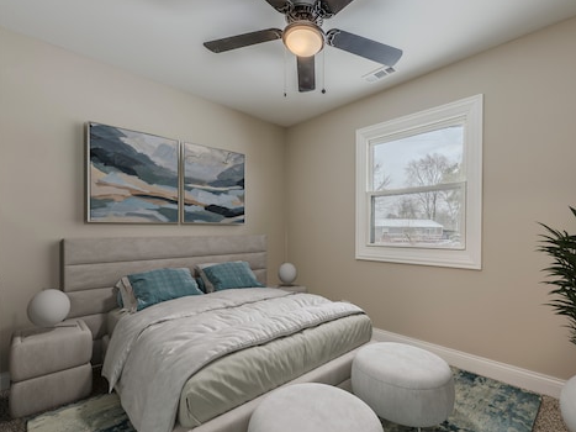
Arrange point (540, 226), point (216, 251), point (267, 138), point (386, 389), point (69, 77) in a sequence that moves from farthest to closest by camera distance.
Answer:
point (267, 138)
point (216, 251)
point (69, 77)
point (540, 226)
point (386, 389)

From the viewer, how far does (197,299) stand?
2.67 metres

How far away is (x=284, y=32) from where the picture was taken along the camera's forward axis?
1.91 meters

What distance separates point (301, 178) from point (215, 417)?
3172 millimetres

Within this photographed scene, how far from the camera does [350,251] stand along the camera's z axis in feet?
11.8

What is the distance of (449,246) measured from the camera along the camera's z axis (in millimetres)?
2707

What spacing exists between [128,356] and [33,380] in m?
0.68

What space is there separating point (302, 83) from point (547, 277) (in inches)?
92.0

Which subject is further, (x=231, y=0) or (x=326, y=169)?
(x=326, y=169)

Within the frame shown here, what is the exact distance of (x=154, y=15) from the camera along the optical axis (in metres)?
2.43

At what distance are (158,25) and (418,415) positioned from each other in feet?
10.3

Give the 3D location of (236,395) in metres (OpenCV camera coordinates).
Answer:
(-0.25, 0.91, 1.61)

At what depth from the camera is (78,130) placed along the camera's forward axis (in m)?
3.02

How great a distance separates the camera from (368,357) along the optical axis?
1.92m

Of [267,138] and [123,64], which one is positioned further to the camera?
[267,138]

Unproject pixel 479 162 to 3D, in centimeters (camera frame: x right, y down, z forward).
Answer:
(165, -46, 250)

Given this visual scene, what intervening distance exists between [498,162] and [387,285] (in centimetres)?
158

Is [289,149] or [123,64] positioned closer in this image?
[123,64]

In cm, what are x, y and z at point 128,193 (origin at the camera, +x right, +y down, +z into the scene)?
(-145, -20, 319)

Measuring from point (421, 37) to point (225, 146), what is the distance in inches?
94.5

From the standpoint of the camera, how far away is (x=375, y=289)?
331 centimetres

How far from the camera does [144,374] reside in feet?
6.06

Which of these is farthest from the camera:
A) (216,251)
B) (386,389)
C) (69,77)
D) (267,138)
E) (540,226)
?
(267,138)
